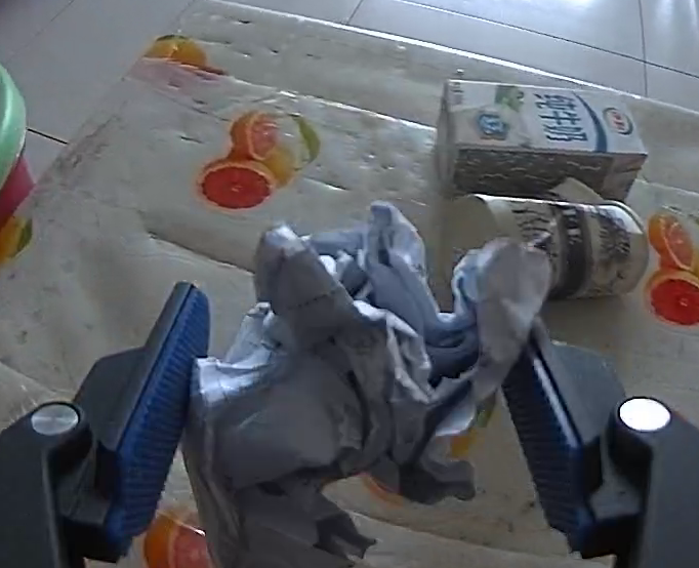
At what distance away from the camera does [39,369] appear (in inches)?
10.56

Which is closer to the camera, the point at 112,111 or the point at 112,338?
the point at 112,338

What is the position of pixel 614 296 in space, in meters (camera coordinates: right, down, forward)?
(0.132, 0.011, 0.300)

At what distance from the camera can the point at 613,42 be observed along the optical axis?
112.5cm

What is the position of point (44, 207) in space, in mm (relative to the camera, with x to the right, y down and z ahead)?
(-166, -35, 315)

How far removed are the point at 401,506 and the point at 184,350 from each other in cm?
16.9

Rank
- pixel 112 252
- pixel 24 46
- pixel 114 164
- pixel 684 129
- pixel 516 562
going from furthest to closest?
pixel 24 46, pixel 684 129, pixel 114 164, pixel 112 252, pixel 516 562

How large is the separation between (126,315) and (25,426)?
21.9 centimetres

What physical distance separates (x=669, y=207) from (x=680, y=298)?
63mm

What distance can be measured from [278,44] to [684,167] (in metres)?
0.278

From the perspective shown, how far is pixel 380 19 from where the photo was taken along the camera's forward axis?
113.1cm

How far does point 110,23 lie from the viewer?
1.103 meters

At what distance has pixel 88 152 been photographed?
0.339 metres

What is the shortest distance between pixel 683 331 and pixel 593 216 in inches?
3.22

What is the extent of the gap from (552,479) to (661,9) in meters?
1.457

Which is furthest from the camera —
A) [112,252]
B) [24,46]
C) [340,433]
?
[24,46]

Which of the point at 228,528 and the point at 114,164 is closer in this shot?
the point at 228,528

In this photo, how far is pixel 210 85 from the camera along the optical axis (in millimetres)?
373

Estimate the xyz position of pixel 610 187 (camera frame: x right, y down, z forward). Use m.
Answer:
(0.143, -0.048, 0.323)

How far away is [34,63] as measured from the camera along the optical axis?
1031mm

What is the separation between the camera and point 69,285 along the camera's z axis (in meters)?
0.293

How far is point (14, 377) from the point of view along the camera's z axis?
264 millimetres

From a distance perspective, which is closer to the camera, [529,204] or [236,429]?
[236,429]
